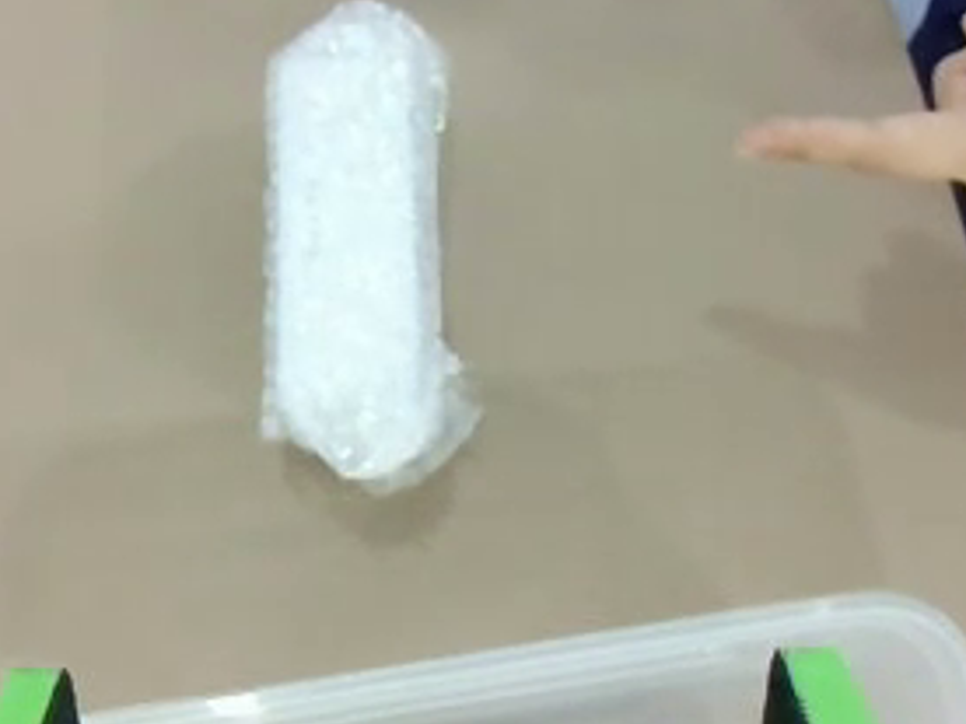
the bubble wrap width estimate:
5.9 centimetres.
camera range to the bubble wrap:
41.4 centimetres.
